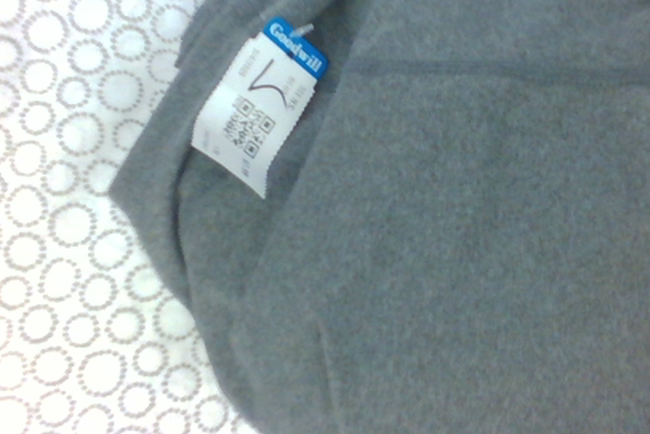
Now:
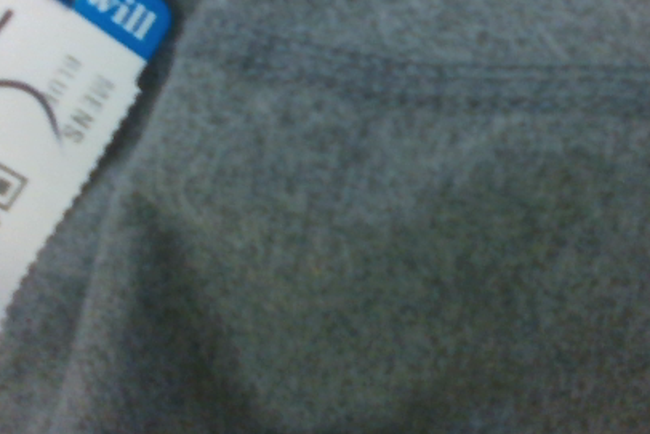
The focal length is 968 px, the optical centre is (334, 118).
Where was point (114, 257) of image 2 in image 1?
[311, 185]
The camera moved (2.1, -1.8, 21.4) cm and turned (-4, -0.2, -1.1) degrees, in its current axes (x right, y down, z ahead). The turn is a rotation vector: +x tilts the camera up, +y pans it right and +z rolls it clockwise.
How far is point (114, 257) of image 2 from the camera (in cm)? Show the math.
Same point in image 1: (311, 185)
Lens distortion: small
Without the rotation = (311, 185) rotated by (4, 0.2, 1.1) degrees = (314, 117)
Disparity in x = 314 - 114 = 200 px
Pixels from centre = 314 - 334 = -20 px
Depth = (focal length * move right - pixels from centre * move ahead) / disparity = (968 * 2.1 - (-20) * 21.4) / 200 = (2032.8 - (-428)) / 200 = 2460.8 / 200 = 12.3 cm
